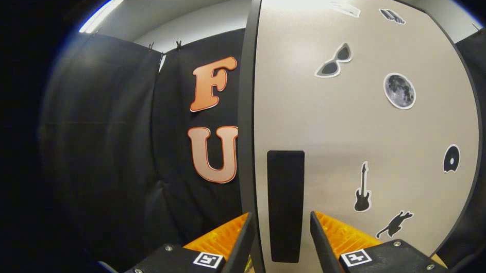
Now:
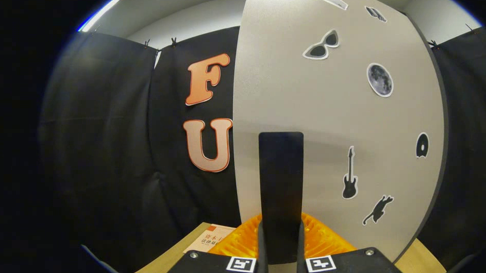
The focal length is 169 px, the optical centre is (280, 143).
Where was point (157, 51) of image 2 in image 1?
[162, 55]
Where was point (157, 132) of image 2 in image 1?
[161, 139]
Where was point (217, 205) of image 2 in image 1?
[223, 217]
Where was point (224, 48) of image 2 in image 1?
[231, 51]
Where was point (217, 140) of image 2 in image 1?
[223, 149]
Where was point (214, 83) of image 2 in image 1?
[220, 88]
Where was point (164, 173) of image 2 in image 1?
[168, 181]
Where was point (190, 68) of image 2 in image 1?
[195, 72]
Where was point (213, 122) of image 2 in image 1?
[219, 130]
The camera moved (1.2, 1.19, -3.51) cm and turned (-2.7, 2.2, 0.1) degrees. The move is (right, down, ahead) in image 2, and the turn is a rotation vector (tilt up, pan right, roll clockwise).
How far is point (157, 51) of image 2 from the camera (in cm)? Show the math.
Match in image 1: (162, 55)
Lens distortion: too large to triangulate
Estimated depth ≈ 80.2 cm
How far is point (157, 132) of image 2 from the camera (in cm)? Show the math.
Match in image 1: (161, 139)
Lens distortion: too large to triangulate
Estimated depth ≈ 76.6 cm
